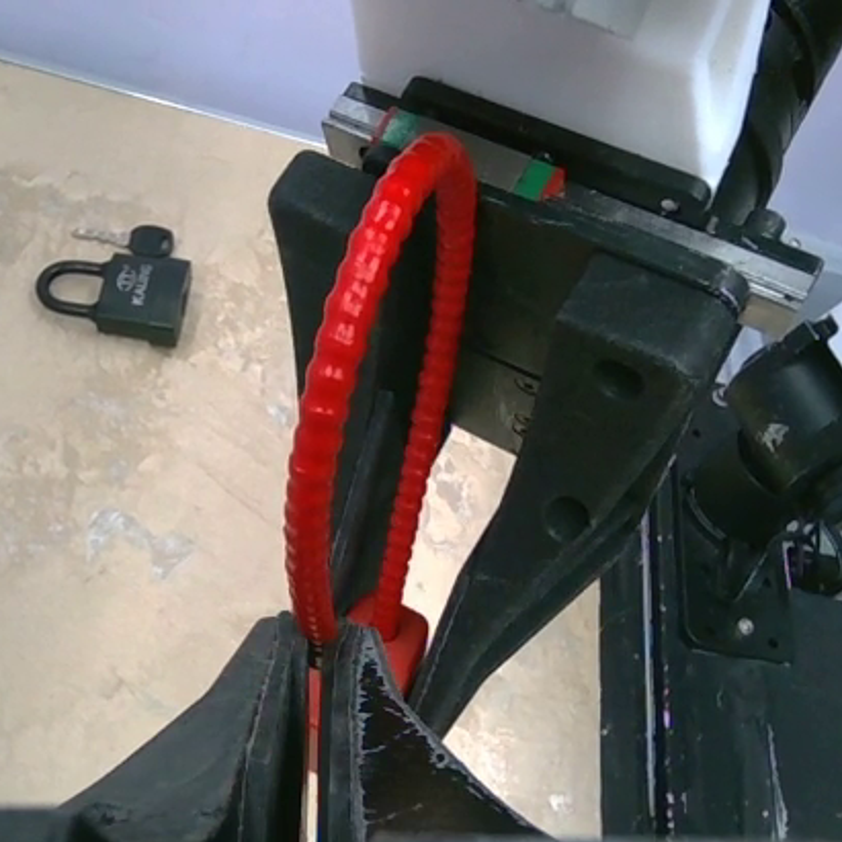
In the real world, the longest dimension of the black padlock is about 9.4 cm.
